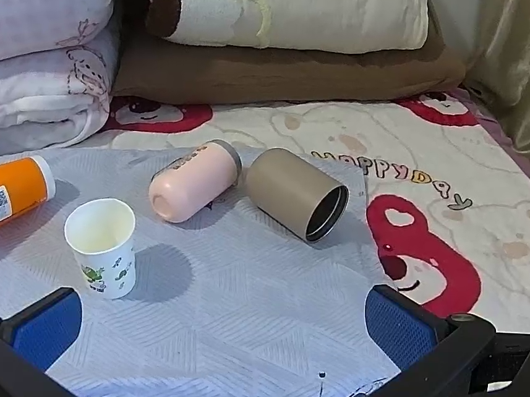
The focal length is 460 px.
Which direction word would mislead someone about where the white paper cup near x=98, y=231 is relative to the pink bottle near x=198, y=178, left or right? Right
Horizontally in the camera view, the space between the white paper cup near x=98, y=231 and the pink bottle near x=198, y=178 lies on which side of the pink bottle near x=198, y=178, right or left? Left
